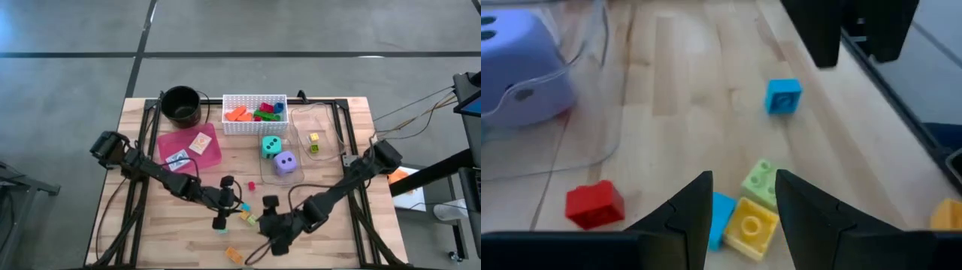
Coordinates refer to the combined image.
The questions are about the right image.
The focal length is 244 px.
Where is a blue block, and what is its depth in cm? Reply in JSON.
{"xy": [720, 217], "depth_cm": 16.7}
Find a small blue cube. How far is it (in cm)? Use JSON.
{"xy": [783, 95], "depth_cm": 25.1}
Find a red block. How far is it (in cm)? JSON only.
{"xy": [594, 204], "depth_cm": 17.0}
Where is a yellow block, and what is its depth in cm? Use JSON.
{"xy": [752, 226], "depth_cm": 17.5}
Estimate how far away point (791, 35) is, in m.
0.369
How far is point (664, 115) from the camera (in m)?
0.264
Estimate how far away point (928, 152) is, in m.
0.241
